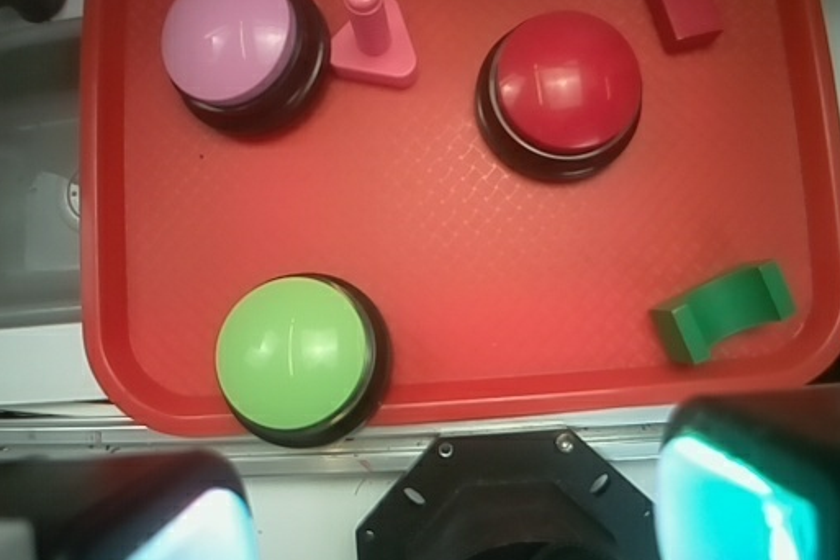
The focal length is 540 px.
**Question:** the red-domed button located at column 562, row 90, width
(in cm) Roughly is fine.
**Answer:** I'd say 7 cm.

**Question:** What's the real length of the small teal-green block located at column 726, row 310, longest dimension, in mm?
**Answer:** Somewhere around 68 mm.

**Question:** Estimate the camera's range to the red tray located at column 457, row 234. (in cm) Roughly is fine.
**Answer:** 29 cm.

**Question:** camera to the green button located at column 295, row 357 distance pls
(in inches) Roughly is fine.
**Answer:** I'd estimate 9 in.

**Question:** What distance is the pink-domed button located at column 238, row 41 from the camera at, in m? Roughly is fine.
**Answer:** I'd estimate 0.26 m.

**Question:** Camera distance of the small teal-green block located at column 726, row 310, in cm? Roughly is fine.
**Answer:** About 27 cm.

